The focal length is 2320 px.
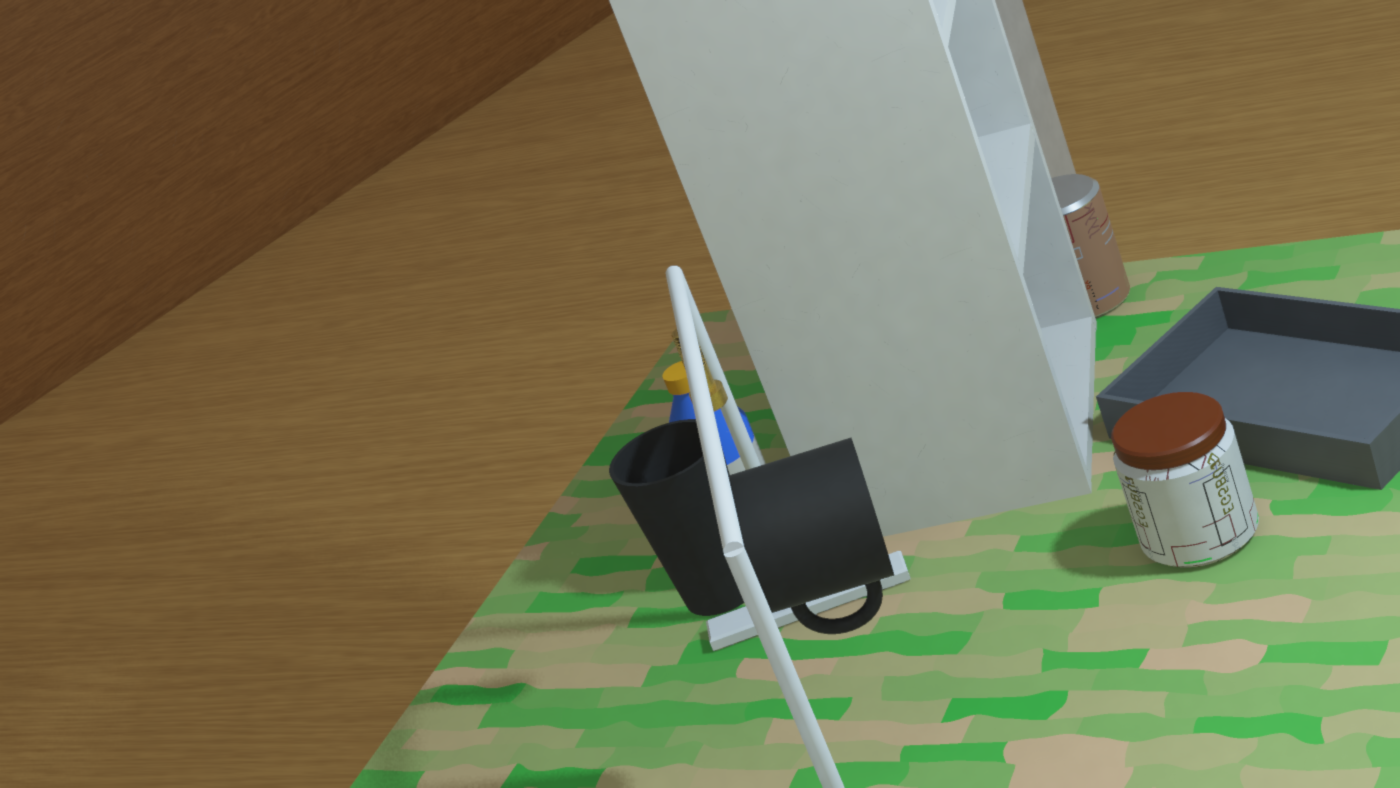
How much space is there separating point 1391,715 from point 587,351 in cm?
244.0

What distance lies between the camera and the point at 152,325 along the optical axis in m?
4.611

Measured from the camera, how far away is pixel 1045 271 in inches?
77.42

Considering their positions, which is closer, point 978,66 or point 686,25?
point 686,25

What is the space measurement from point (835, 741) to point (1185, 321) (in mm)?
490

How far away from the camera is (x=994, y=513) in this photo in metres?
1.798

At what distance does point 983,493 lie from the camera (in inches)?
70.49

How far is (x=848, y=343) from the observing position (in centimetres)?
174.0

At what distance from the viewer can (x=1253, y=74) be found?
3.795 metres

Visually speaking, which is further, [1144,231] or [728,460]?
[1144,231]

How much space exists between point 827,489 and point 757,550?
5.5 cm

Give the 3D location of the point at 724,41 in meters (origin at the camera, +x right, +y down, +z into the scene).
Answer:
(0.017, -0.248, 1.629)

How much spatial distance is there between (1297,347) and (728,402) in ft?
1.582

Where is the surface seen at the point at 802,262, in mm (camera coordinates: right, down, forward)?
(76, -97, 1711)

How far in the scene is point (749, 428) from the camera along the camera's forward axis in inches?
70.83

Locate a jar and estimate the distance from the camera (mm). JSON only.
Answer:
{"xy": [1184, 479], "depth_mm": 1604}

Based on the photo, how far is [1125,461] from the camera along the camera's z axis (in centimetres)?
162.6

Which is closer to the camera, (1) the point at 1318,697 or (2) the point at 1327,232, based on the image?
(1) the point at 1318,697

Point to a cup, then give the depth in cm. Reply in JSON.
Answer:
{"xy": [678, 513], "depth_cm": 147.9}
